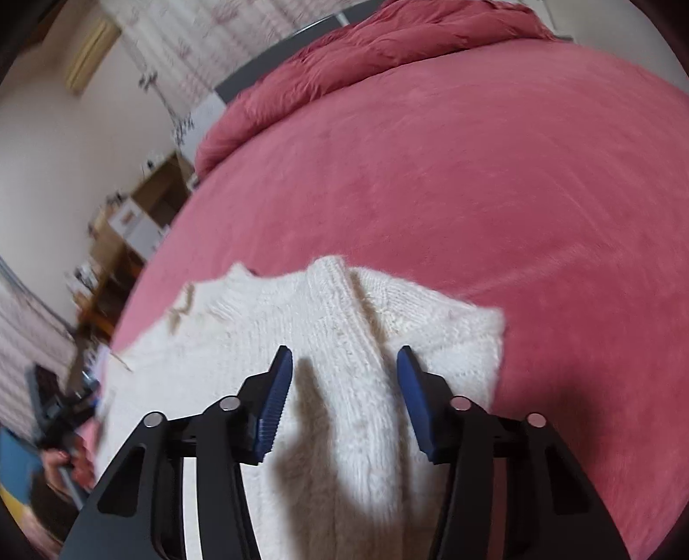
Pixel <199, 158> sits 1007mm from the camera.
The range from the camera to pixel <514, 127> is 207mm.
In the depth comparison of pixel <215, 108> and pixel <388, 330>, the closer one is pixel <388, 330>.
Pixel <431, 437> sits 62mm from the camera.
